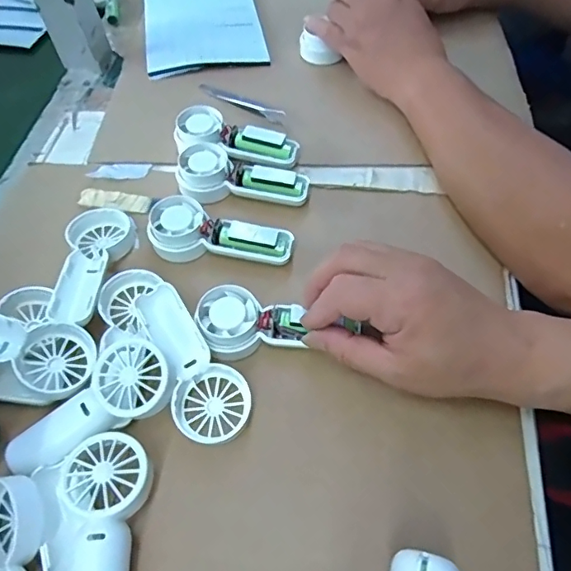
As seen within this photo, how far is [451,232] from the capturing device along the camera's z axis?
409 mm

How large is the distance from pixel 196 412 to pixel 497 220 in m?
0.25

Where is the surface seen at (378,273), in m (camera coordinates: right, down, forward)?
(0.055, -0.007, 0.300)

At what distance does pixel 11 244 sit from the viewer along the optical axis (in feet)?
1.39

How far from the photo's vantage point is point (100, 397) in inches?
11.99

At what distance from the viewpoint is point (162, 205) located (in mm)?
393

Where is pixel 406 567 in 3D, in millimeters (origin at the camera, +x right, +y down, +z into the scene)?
(55, 128, 232)

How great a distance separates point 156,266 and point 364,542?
0.24m

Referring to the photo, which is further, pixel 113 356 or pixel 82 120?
pixel 82 120

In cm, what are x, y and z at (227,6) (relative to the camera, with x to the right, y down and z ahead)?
(-6.9, -32.9, 60.2)

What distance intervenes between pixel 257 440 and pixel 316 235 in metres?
0.17

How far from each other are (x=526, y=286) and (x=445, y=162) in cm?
12.0

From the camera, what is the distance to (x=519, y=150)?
373 mm

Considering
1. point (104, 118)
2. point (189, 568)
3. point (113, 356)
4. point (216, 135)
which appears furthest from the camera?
point (104, 118)

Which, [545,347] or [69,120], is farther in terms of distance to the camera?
[69,120]

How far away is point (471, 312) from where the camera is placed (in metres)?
0.30

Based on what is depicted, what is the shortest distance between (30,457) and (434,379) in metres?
0.24

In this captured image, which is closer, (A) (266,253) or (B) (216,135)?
(A) (266,253)

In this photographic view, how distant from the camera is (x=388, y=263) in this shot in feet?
1.00

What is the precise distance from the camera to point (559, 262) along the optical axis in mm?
335

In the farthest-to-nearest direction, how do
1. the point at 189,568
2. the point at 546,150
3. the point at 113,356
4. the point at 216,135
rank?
the point at 216,135, the point at 546,150, the point at 113,356, the point at 189,568

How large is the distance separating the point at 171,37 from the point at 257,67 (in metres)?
0.11

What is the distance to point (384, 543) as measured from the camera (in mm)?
293
